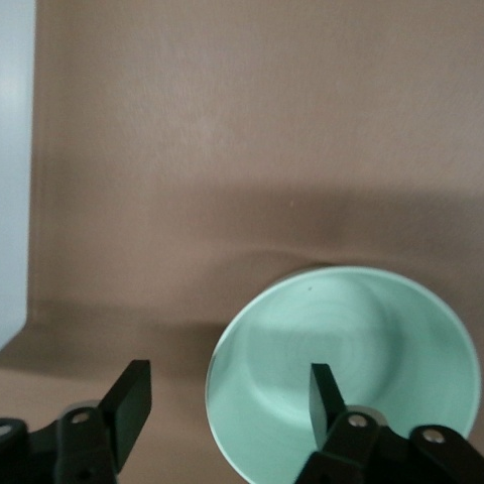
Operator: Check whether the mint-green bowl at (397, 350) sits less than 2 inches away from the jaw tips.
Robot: no
